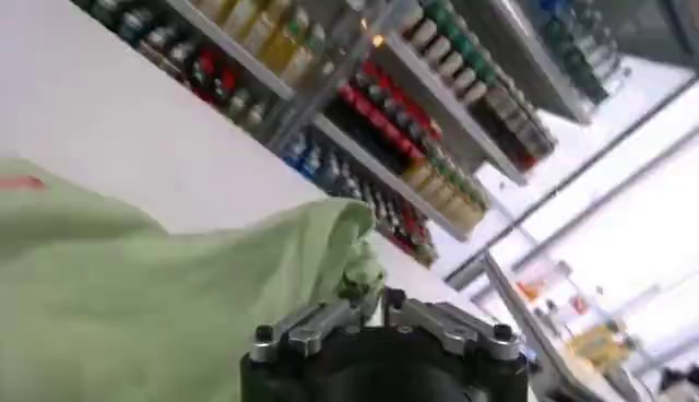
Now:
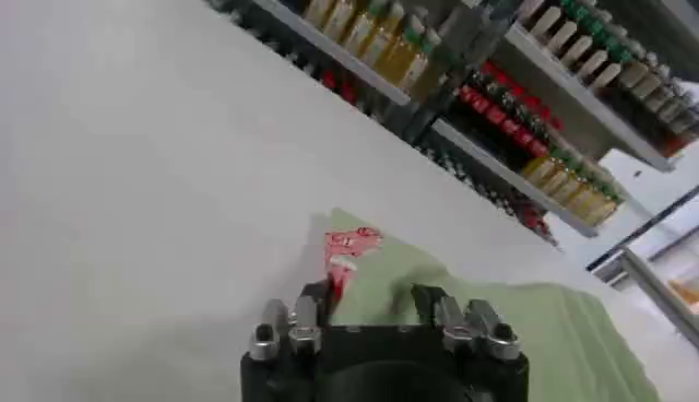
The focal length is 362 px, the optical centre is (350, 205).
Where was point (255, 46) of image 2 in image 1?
out of view
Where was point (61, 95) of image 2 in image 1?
out of view
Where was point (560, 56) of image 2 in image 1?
[436, 69]
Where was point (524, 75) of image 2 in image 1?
[410, 85]
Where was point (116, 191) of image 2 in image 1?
out of view
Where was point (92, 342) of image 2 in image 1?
out of view
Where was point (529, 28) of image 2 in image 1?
[408, 38]
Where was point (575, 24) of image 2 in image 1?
[448, 41]
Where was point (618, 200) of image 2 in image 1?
[485, 208]
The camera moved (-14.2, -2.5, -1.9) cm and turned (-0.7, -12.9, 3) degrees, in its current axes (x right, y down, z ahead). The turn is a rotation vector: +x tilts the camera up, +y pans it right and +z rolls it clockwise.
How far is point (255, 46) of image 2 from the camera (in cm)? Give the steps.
Match in image 1: out of view, so can't triangulate
Depth by eye ~ 47.7 cm
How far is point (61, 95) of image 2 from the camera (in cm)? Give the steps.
Match in image 1: out of view, so can't triangulate
Depth by eye ~ 21.8 cm
